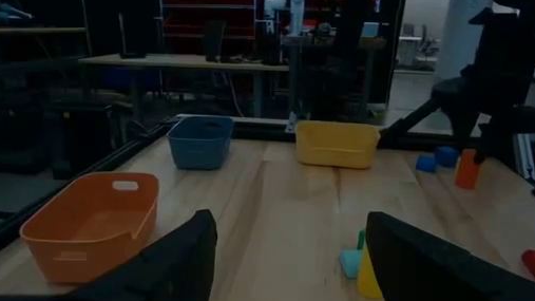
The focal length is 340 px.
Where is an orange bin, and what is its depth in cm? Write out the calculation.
Pixel: (89, 229)
Endpoints: (35, 258), (159, 186)
Size in pixels = sqrt((159 - 35)**2 + (258 - 186)**2) = 143 px
Real size ~ 15.7 cm
Depth = focal length * real size / size in pixels = 340 * 15.7 / 143 = 37.3 cm
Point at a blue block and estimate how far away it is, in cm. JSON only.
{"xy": [426, 165], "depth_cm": 61.8}
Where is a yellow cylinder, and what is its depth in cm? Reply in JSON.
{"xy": [367, 286], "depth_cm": 32.5}
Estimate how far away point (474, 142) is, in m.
0.640
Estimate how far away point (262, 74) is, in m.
2.861
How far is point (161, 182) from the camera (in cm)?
55.2
